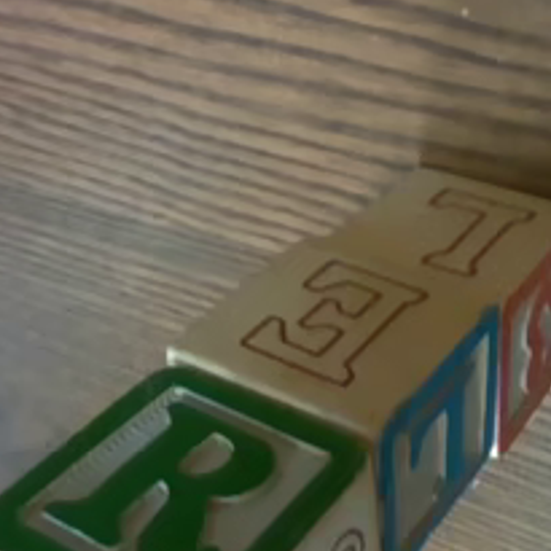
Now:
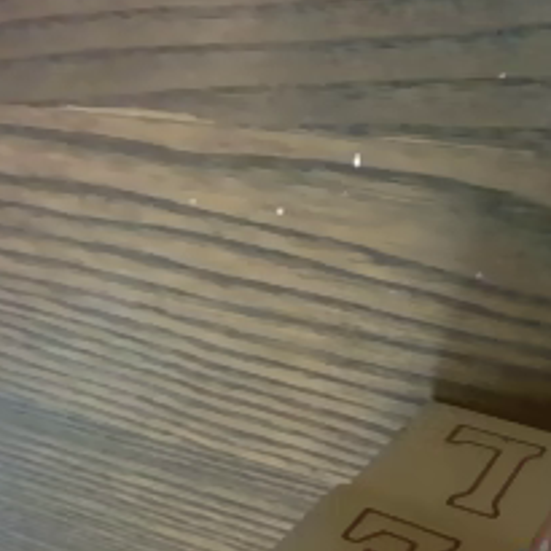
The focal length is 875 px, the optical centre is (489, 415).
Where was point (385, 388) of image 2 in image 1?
[372, 154]
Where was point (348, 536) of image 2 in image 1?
[308, 284]
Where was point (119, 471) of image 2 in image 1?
[117, 261]
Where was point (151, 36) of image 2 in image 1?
out of view
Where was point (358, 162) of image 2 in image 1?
out of view
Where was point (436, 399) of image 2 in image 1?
[425, 165]
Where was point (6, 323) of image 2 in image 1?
out of view
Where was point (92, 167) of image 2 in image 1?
out of view
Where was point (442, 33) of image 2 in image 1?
out of view
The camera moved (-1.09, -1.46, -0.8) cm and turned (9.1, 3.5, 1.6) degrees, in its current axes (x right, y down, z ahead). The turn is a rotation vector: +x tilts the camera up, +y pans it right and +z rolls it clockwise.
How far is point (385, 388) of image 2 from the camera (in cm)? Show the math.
Match in image 1: (372, 154)
Lens distortion: small
With the camera's turn undone = (372, 154) rotated by (-9.1, -3.5, -1.6) degrees = (317, 302)
Shift in y = 302 - 388 = -86 px
Pixels from centre = 302 - 415 = -113 px
Depth = (focal length * move down - pixels from centre * move ahead) / shift = (875 * (-1.46) - (-113) * (-0.8)) / (-86) = (-1277.5 - 90.4) / (-86) = -1367.9 / (-86) = 15.9 cm
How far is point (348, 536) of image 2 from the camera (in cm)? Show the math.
Match in image 1: (308, 284)
Lens distortion: small
With the camera's turn undone = (308, 284) rotated by (-9.1, -3.5, -1.6) degrees = (252, 429)
Shift in y = 429 - 536 = -107 px
Pixels from centre = 429 - 415 = 14 px
Depth = (focal length * move down - pixels from centre * move ahead) / shift = (875 * (-1.46) - 14 * (-0.8)) / (-107) = (-1277.5 - (-11.2)) / (-107) = -1266.3 / (-107) = 11.8 cm
